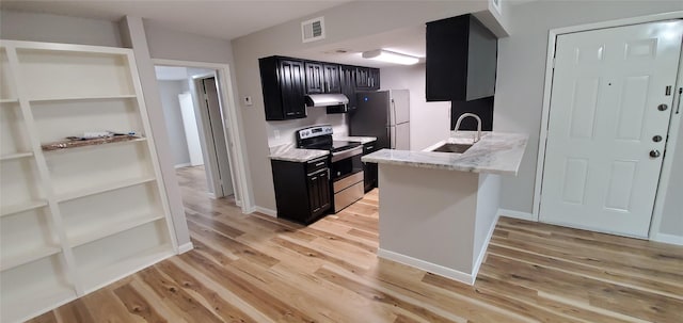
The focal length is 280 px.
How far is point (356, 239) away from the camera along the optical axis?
3.11m

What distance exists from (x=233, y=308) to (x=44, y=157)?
195 centimetres

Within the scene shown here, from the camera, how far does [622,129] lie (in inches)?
108

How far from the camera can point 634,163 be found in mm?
2738

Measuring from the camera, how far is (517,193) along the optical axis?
11.1ft

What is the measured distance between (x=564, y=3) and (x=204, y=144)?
5.06m

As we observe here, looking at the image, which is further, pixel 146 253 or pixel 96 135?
pixel 146 253

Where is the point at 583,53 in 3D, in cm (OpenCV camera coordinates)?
(241, -108, 278)

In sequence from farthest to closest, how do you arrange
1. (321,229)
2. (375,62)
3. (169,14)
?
(375,62)
(321,229)
(169,14)

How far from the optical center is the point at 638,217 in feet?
9.21

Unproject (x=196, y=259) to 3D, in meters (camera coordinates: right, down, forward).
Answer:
(-1.52, 1.03, 2.92)

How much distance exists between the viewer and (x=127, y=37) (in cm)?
260

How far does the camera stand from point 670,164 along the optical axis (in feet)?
8.52

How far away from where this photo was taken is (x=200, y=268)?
2756 millimetres

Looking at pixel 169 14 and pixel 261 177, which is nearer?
pixel 169 14

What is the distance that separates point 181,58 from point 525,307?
3.98 meters

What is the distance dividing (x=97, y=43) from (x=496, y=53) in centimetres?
408

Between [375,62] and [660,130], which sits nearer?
[660,130]

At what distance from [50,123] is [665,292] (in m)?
5.06

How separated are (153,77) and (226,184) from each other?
2554 millimetres

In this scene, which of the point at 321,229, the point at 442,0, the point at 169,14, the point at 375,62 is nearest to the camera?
the point at 442,0

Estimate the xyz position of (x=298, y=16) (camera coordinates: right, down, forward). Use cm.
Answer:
(-45, -150, 287)

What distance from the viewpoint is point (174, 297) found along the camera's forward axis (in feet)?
7.68
